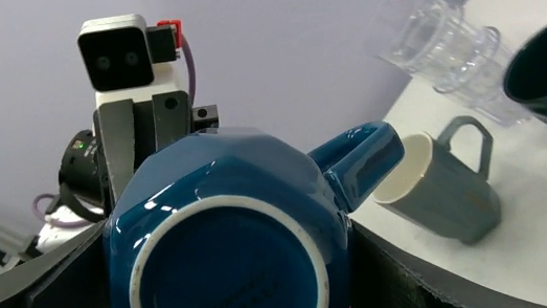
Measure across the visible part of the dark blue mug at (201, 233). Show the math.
Physical size ~ 6.1 cm
Opposite edges: (116, 207), (347, 279)
Size in pixels = sqrt((347 - 116)**2 + (279 - 207)**2) = 242 px
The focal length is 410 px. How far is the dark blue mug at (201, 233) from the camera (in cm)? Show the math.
Depth = focal length * physical size / size in pixels = 410 * 6.1 / 242 = 10.3 cm
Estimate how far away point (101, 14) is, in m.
0.680
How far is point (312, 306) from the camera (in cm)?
10.0
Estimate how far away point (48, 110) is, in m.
0.723
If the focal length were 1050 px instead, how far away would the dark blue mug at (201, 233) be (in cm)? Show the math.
Depth = focal length * physical size / size in pixels = 1050 * 6.1 / 242 = 26.5 cm
